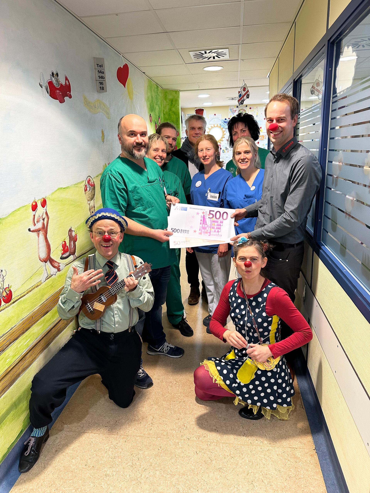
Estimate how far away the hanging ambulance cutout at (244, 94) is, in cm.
443.8
